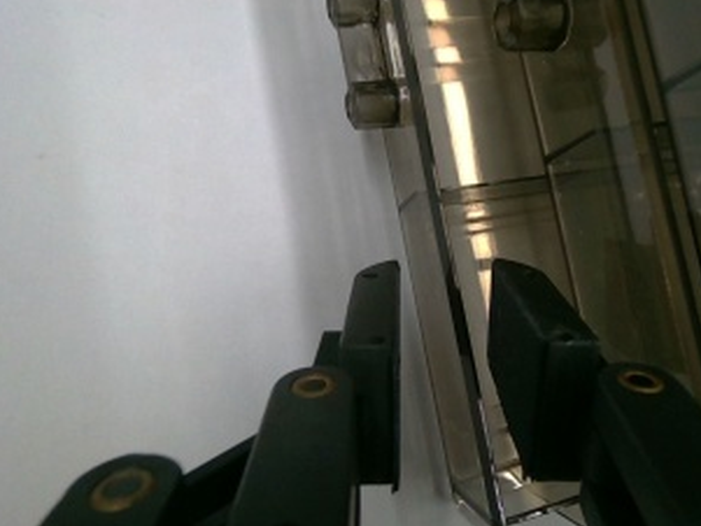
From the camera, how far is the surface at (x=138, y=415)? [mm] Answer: I'd say 125 millimeters.
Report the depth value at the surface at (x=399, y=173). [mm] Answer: 123 millimeters from the camera.
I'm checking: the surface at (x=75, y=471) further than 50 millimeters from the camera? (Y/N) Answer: Y
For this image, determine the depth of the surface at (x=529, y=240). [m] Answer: About 0.118 meters from the camera.
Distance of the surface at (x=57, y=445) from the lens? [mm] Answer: 121 millimeters from the camera.
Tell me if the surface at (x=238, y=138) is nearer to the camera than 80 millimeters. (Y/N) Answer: N
